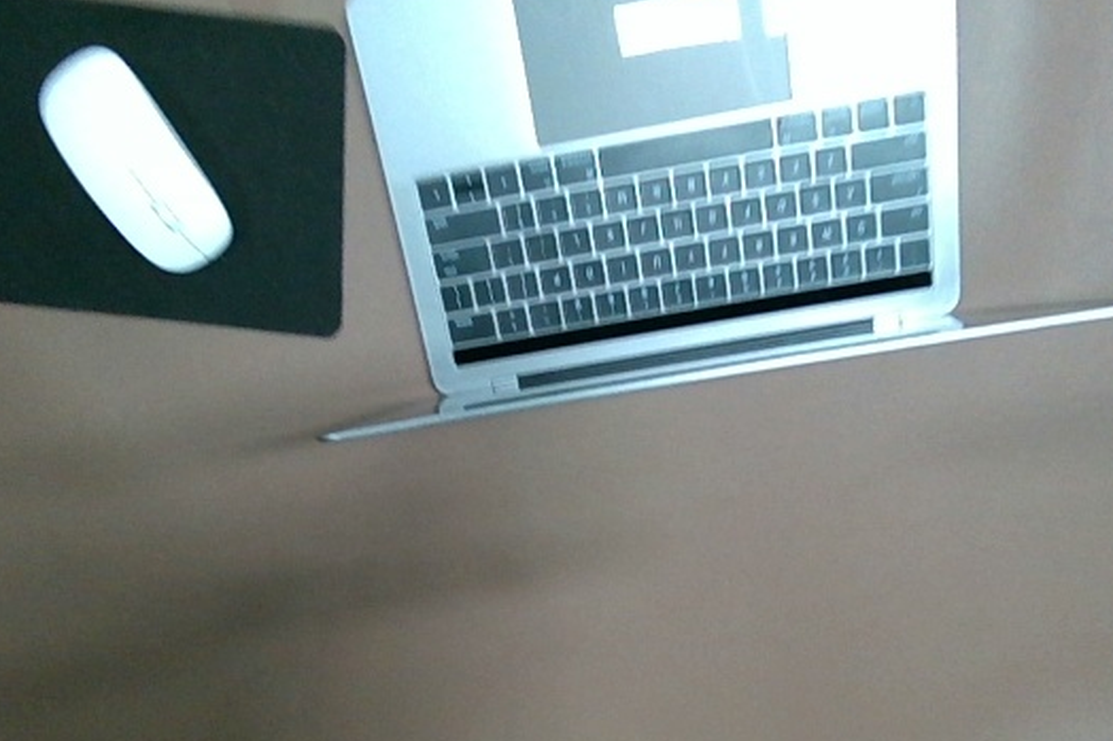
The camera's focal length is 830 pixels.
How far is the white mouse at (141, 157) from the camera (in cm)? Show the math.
Actual span ≈ 5.6 cm
Edge pixels: (89, 193), (175, 134)
Span in pixels = √((175 - 89)² + (193 - 134)²) = 104 px
Distance = focal length × actual span / span in pixels = 830 × 5.6 / 104 = 44.7 cm
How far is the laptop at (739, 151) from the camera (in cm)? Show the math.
Actual span ≈ 30.5 cm
Edge pixels: (391, 201), (956, 121)
Span in pixels = √((956 - 391)² + (201 - 121)²) = 571 px
Distance = focal length × actual span / span in pixels = 830 × 30.5 / 571 = 44.3 cm
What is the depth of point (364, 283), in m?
0.47
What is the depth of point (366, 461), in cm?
50.4
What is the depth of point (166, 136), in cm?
42.5
